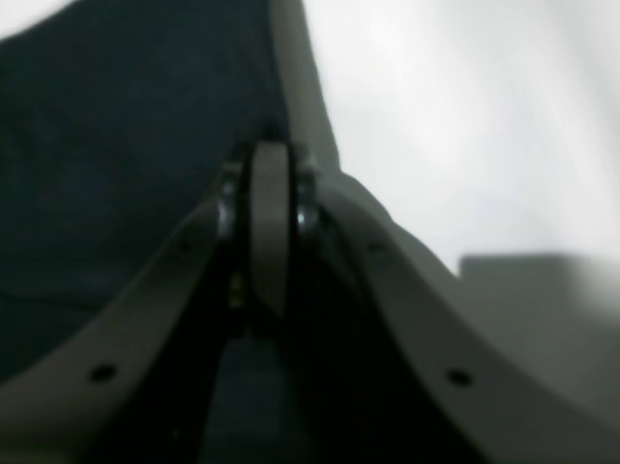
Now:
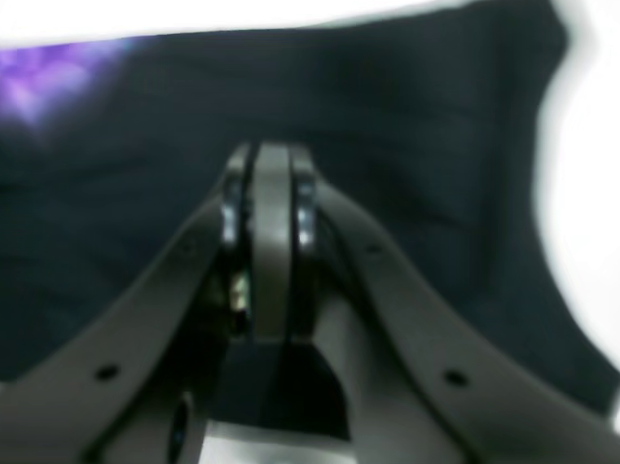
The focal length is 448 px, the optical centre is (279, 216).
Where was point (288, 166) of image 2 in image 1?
on the gripper
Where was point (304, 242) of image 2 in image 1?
moved
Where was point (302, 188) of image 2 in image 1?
on the gripper
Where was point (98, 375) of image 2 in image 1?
on the gripper
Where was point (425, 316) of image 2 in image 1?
on the gripper
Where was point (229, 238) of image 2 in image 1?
on the gripper
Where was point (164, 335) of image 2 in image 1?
on the gripper
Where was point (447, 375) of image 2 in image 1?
on the gripper
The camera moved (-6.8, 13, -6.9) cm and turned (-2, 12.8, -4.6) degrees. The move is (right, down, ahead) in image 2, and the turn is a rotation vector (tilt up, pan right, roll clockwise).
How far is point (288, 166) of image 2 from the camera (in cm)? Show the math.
Match in image 1: it moves with the camera, so can't triangulate
Estimated depth ≈ 10.5 cm
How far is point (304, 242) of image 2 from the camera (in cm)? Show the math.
Match in image 1: it moved, so can't triangulate
Estimated depth ≈ 9.5 cm
